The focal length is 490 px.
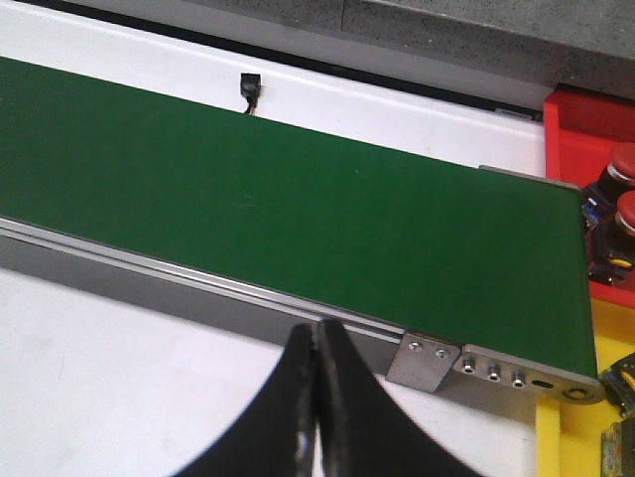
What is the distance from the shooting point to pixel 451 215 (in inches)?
13.42

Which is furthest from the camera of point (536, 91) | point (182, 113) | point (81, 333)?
point (536, 91)

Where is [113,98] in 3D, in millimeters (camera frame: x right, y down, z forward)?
(-160, -102, 393)

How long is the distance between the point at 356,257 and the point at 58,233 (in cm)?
19.0

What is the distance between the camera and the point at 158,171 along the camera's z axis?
347 mm

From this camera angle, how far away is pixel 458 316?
29.1 cm

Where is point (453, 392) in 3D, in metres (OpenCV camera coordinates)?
(0.095, 0.112, 0.334)

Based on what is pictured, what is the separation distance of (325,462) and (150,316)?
28.6 cm

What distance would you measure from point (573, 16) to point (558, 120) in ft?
0.33

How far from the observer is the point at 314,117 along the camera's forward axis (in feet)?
1.65

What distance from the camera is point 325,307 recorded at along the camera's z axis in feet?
0.95

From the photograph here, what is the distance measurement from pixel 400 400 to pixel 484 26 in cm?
34.0

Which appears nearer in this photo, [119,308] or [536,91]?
[119,308]

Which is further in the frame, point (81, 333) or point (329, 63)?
point (329, 63)

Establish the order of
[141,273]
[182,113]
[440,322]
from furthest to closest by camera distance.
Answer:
[182,113] > [141,273] > [440,322]

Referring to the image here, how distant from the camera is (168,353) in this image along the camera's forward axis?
33.9 centimetres

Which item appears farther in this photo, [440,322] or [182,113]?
[182,113]

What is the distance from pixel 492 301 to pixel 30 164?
12.73 inches

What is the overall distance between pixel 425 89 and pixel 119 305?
38.1 cm

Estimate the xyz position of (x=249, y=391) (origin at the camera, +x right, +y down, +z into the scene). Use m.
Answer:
(-0.043, 0.109, 0.326)

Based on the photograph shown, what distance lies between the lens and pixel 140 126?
37.5 centimetres

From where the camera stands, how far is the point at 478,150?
19.22 inches

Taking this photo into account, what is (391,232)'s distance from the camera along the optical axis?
0.33 meters
